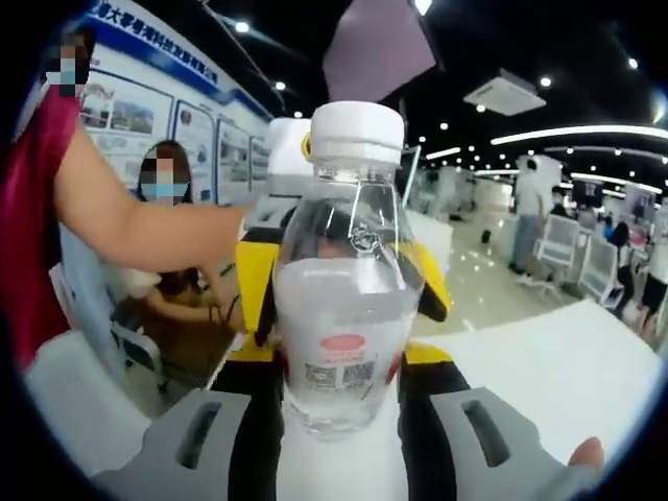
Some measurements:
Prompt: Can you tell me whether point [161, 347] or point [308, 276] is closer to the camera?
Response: point [308, 276]

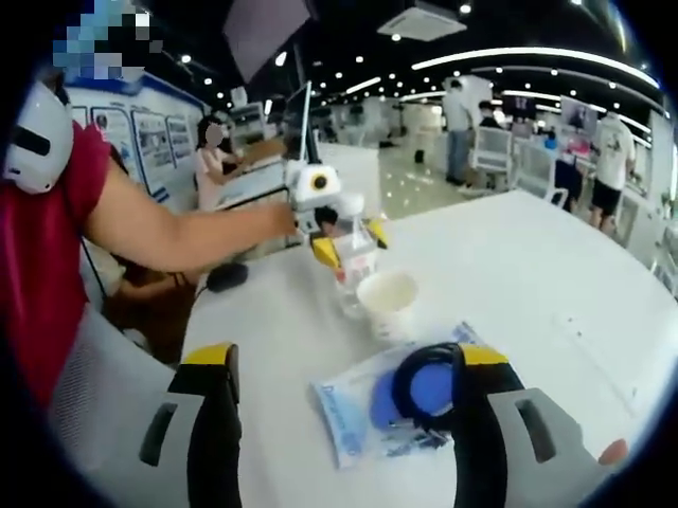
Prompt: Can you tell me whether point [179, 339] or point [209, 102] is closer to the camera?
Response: point [179, 339]

